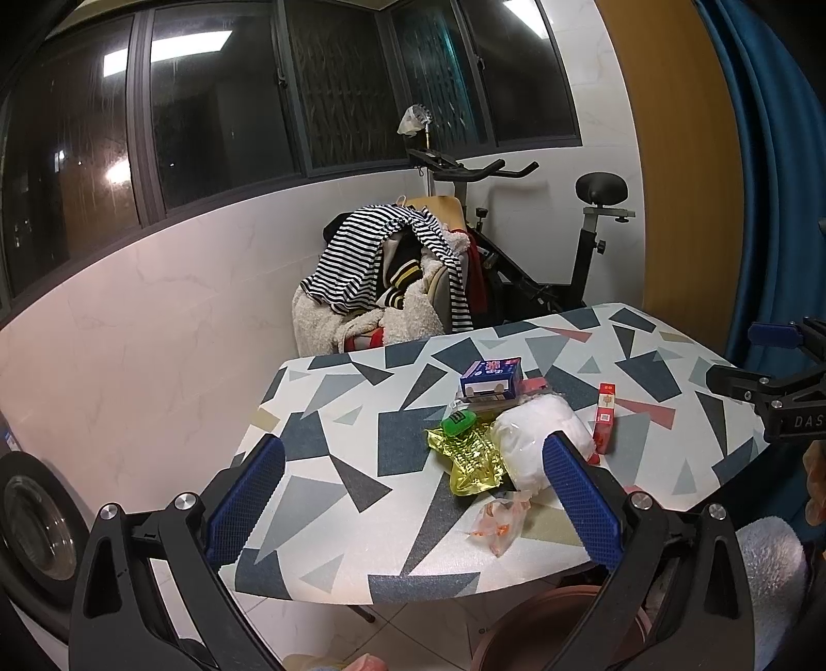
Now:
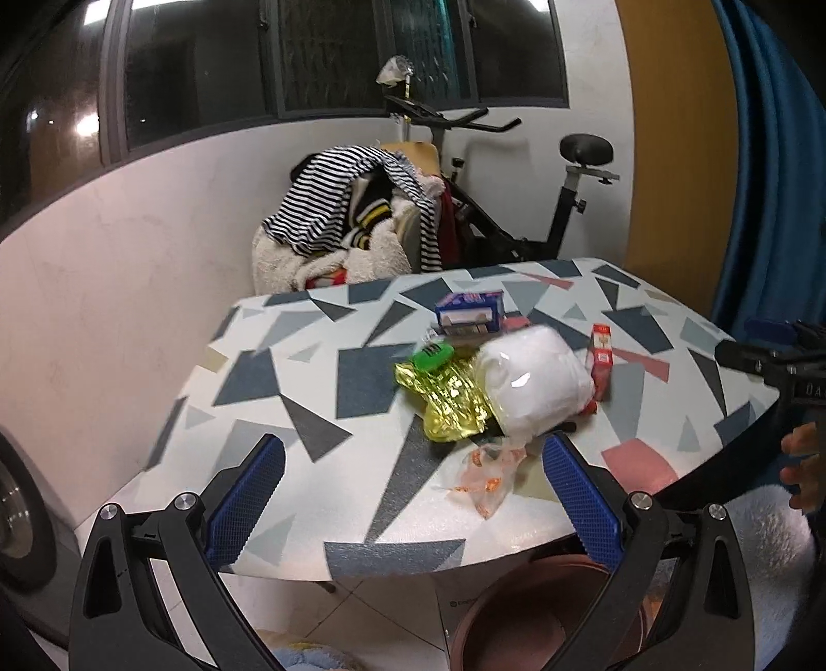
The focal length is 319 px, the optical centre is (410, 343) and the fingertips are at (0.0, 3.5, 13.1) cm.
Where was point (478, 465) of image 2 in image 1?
[490, 515]
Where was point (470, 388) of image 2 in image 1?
[489, 450]
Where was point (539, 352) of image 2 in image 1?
[545, 420]
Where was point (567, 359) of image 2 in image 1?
[570, 423]
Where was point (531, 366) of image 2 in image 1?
[538, 433]
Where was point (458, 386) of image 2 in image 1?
[479, 448]
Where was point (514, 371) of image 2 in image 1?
[523, 438]
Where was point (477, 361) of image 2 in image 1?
[494, 429]
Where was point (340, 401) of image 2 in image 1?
[381, 460]
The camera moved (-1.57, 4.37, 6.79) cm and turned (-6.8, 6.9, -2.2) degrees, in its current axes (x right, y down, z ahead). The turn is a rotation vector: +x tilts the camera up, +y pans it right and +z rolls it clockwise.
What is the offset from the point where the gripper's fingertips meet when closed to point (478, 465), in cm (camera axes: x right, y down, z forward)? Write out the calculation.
In image 1: (490, 515)
Lens distortion: too large to triangulate
Depth ≈ 28.0 cm
Right of the camera ≈ 6.4 cm
Down from the camera ≈ 11.5 cm
Offset = (right, down, depth) - fingertips = (6.4, 11.5, 28.0) - (0.0, 3.5, 13.1) = (6.4, 8.0, 14.9) cm
Between the fingers? no
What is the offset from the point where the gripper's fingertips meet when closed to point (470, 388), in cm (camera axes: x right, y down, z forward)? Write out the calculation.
In image 1: (489, 450)
Lens distortion: too large to triangulate
Depth ≈ 33.6 cm
Right of the camera ≈ 6.4 cm
Down from the camera ≈ 4.9 cm
Offset = (right, down, depth) - fingertips = (6.4, 4.9, 33.6) - (0.0, 3.5, 13.1) = (6.4, 1.4, 20.5) cm
Between the fingers? no
